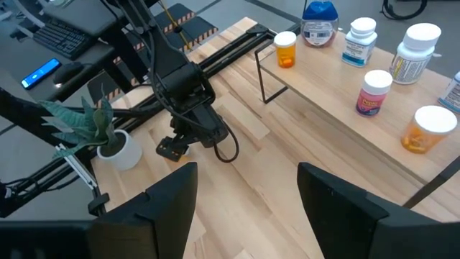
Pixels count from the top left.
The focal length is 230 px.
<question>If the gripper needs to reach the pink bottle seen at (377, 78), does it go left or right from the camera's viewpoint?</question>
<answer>right</answer>
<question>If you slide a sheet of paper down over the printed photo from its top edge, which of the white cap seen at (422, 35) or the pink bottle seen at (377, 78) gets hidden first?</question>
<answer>the white cap</answer>
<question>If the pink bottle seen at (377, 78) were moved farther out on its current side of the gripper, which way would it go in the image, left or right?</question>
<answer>right</answer>
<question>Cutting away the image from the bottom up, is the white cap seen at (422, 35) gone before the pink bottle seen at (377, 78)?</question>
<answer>no</answer>
